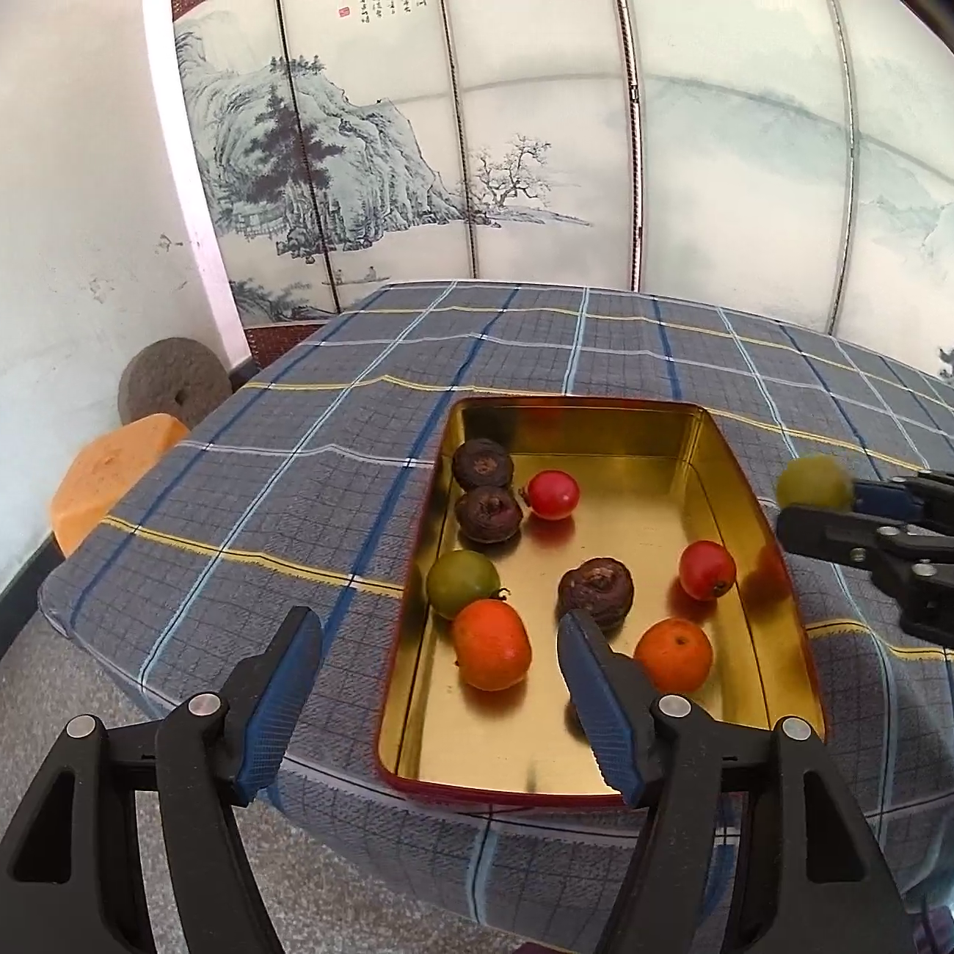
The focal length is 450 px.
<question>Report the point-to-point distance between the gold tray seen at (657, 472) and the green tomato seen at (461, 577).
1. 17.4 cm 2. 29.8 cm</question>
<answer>1</answer>
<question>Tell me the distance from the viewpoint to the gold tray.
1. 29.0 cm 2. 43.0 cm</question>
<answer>1</answer>
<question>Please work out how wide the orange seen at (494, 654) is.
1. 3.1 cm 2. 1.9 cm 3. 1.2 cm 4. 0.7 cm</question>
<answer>1</answer>
